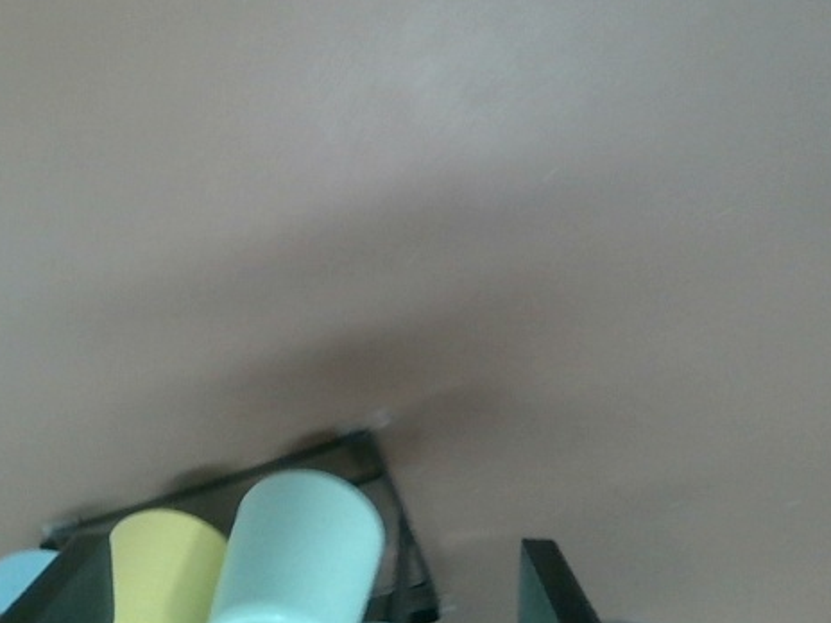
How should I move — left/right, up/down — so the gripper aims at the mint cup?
0.014 metres to the left, then 0.060 metres down.

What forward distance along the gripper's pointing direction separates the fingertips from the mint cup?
0.093 metres.

